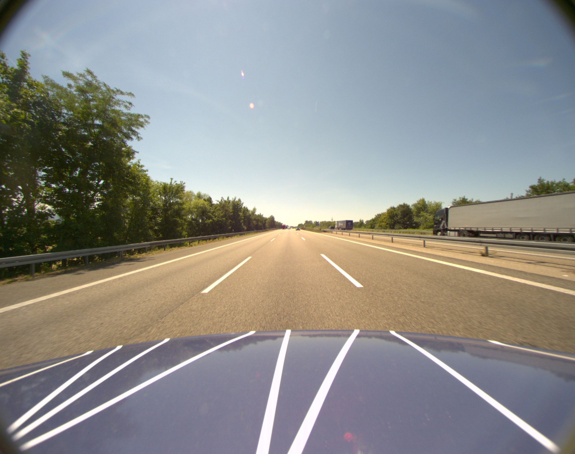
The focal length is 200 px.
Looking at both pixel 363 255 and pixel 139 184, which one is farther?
pixel 139 184

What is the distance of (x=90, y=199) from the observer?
1292 centimetres

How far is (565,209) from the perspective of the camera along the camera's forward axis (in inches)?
577

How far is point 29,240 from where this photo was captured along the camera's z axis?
32.5 feet

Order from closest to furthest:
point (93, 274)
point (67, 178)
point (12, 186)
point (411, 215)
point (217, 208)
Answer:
point (93, 274) < point (12, 186) < point (67, 178) < point (217, 208) < point (411, 215)

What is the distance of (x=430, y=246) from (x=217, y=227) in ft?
107

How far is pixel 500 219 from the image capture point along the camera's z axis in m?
19.1

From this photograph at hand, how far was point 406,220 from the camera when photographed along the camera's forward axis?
181 ft

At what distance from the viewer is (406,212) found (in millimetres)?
55491

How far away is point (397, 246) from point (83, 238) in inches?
781

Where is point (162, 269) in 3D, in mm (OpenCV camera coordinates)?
(-5483, 1731, 8751)

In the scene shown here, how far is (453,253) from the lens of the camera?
10.3 metres

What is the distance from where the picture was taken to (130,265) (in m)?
10.0

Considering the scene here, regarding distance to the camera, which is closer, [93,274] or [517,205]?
[93,274]

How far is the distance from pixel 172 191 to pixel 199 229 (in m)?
14.4

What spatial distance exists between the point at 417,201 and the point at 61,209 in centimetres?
6570

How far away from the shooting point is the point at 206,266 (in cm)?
906

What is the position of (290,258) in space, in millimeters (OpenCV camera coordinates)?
(120, 1527, 10580)

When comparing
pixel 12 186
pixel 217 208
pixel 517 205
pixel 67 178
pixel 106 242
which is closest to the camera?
pixel 12 186

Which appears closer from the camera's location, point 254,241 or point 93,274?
point 93,274

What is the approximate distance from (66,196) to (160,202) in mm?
10017

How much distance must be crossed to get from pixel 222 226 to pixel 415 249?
109ft

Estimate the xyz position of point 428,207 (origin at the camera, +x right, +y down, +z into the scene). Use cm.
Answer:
(3655, -574, 5288)
